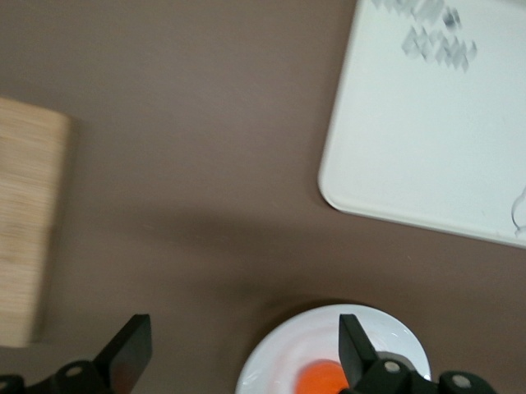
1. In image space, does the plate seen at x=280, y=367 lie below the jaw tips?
yes
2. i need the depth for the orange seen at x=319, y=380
361 mm
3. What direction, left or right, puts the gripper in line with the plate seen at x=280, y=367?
right
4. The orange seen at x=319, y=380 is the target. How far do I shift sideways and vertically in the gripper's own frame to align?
right 71 mm, then down 160 mm
